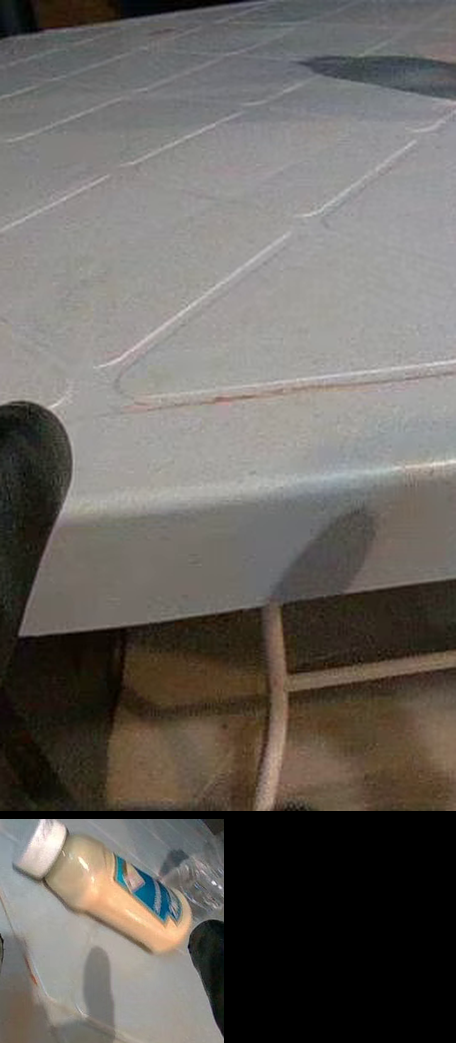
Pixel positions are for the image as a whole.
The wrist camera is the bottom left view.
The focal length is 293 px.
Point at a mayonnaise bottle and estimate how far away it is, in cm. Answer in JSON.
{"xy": [108, 891], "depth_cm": 18.7}
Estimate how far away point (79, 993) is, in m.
0.17
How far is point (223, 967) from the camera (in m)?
0.08
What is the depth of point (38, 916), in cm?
19.1
